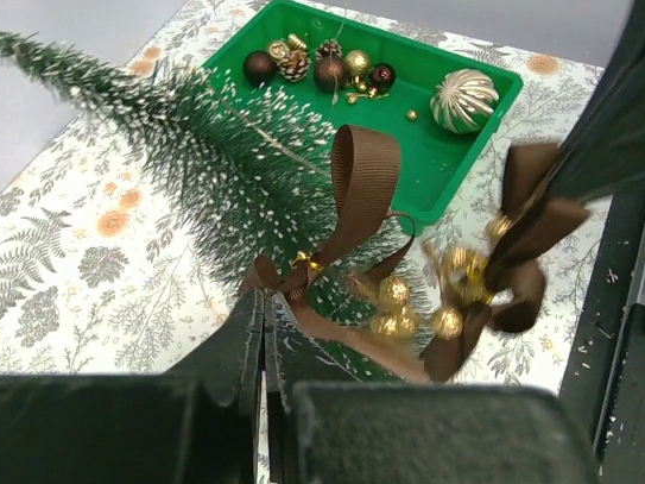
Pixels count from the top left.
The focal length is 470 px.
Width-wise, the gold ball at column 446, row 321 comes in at 0.014 m.
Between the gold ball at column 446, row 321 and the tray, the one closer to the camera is the gold ball.
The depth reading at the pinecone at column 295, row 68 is 0.651 m.
